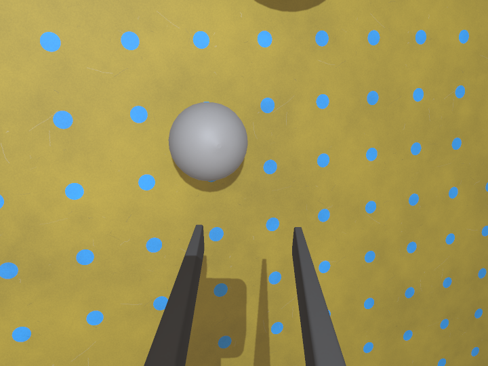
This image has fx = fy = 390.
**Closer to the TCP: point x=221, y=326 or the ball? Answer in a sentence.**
Checking point x=221, y=326 against the ball, the one nearer my gripper is the ball.

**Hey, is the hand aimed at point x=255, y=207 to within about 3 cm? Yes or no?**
no

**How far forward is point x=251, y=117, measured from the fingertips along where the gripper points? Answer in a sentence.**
Looking down the gripper's axis, the fingertips are behind point x=251, y=117 by 14.3 cm.

